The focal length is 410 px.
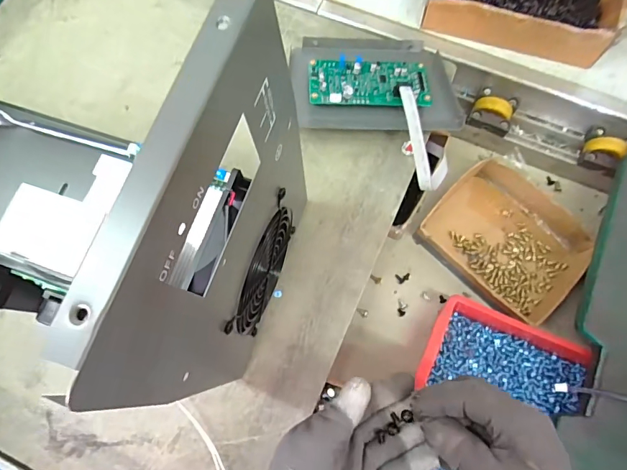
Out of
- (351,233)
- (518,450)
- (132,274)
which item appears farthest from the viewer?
(351,233)

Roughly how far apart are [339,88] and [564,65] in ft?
0.907

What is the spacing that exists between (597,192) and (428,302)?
272 mm

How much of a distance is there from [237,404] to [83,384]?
305 millimetres

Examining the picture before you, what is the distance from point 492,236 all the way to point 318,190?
0.237 metres

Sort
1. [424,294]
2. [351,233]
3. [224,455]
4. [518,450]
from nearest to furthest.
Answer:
[518,450] < [224,455] < [351,233] < [424,294]

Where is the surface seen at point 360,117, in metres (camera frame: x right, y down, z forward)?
(0.054, -0.135, 0.476)

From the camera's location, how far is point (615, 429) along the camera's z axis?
0.394 meters

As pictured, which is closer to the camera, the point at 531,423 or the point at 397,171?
the point at 531,423

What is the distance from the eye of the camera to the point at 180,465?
401 millimetres

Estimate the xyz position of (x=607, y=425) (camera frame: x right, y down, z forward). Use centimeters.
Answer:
(28.1, 18.2, 39.6)

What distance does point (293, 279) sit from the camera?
0.449m

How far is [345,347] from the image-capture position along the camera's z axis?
0.502m

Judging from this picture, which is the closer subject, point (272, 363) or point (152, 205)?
point (152, 205)

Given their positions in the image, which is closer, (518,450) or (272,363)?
(518,450)

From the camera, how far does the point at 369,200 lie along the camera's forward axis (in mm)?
471

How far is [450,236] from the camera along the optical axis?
0.531 metres

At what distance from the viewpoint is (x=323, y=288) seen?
44.5cm

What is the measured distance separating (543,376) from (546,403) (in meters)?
0.028

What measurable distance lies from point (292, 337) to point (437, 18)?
41.0 cm

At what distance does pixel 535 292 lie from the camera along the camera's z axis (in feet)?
1.676

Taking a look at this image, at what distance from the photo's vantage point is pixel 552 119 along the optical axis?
54.3 centimetres

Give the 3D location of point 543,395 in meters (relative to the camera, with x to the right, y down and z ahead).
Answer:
(0.257, 0.179, 0.463)
